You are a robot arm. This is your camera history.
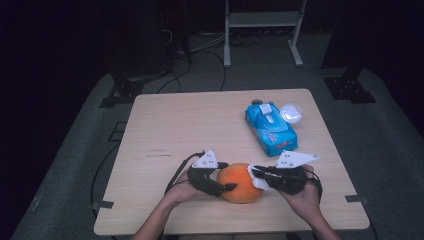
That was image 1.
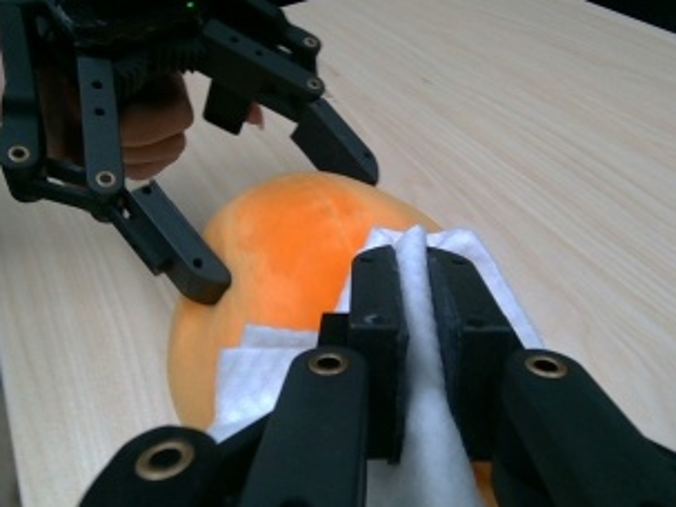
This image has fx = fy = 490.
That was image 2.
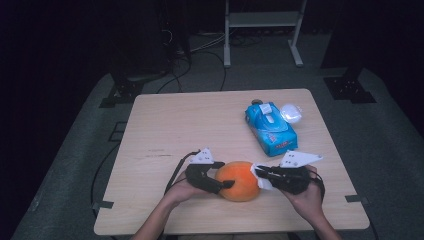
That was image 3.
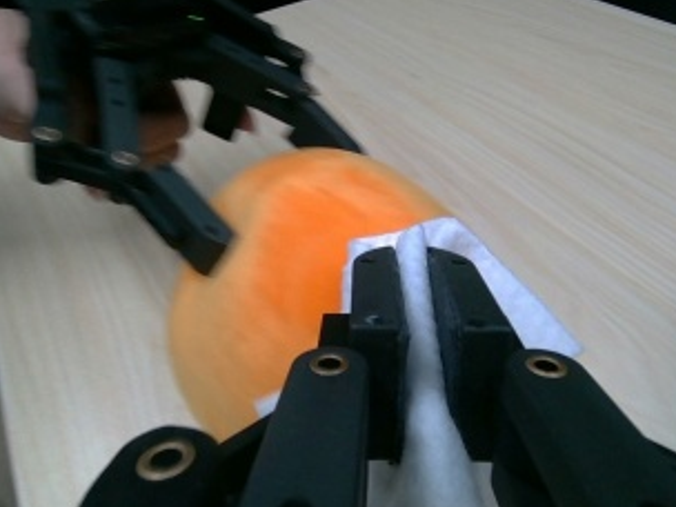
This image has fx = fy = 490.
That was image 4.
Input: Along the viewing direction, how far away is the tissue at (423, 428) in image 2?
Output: About 76 mm.
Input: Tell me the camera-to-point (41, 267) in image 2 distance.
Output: Approximately 283 mm.
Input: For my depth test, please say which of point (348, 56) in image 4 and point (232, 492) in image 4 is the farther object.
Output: I'd go with point (348, 56) in image 4.
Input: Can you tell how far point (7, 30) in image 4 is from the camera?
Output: 206 mm or so.
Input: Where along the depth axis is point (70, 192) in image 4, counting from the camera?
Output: About 336 mm.
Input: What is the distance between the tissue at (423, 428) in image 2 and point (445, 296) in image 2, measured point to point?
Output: Around 23 mm.
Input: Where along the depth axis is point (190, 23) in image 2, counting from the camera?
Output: Close to 175 mm.
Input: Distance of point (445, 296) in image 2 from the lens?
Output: Roughly 86 mm.
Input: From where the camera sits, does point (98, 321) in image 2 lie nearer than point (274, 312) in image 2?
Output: No
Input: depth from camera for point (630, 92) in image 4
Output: About 370 mm from the camera.
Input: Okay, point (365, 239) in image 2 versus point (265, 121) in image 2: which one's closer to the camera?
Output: The nearer one is point (365, 239) in image 2.
